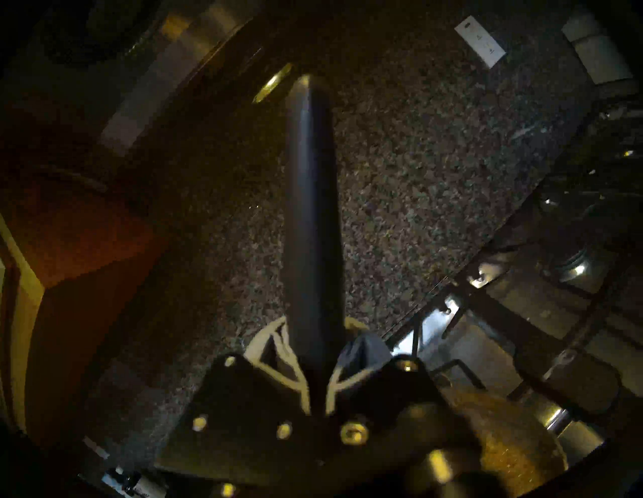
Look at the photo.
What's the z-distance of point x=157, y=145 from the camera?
42.5 cm.
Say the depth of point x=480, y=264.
41.1 cm.
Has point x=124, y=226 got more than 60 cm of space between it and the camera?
No.
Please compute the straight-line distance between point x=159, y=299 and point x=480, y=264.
63.9 cm.
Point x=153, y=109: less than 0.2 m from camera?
No.
